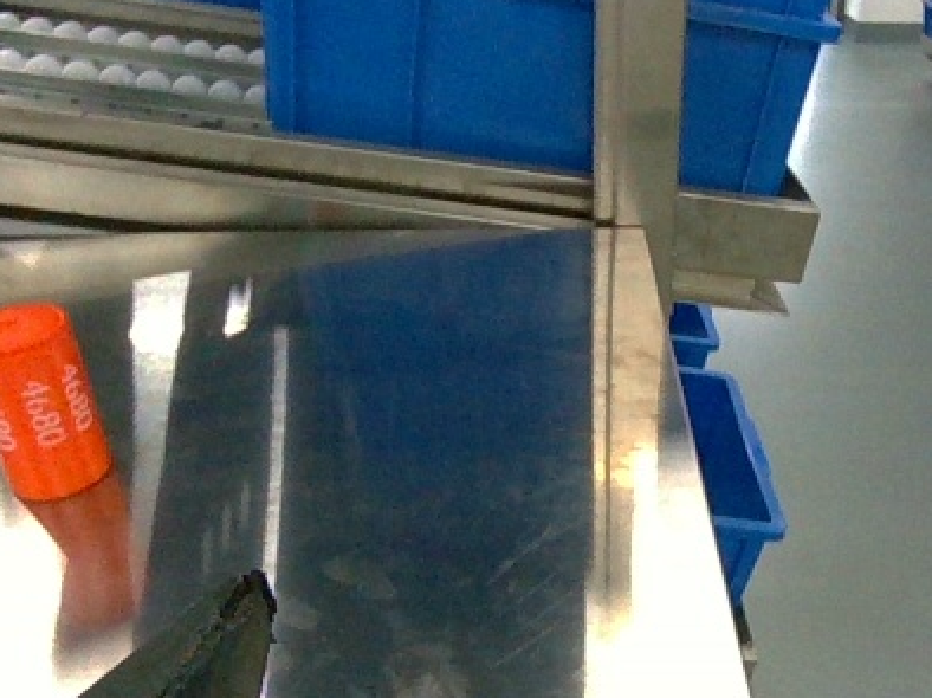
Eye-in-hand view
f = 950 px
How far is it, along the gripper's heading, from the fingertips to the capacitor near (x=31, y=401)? Around 0.284 meters forward.
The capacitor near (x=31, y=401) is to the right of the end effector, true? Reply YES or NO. NO
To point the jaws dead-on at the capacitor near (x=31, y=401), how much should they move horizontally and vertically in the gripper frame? Move the gripper 0.250 meters left and 0.148 meters down.
